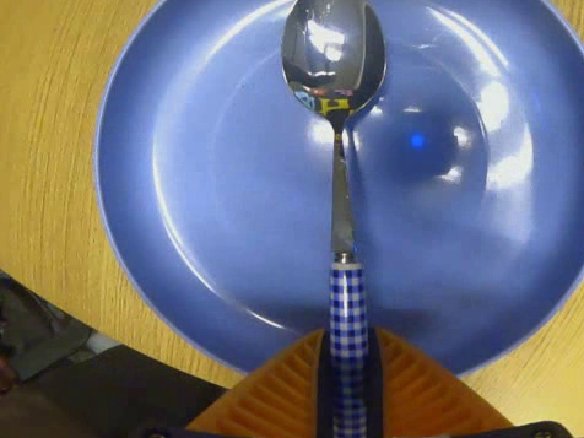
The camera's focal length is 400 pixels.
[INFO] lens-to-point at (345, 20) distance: 121 millimeters
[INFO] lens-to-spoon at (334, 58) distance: 126 millimeters
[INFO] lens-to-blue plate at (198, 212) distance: 172 millimeters
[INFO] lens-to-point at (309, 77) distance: 131 millimeters
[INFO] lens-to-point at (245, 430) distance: 87 millimeters
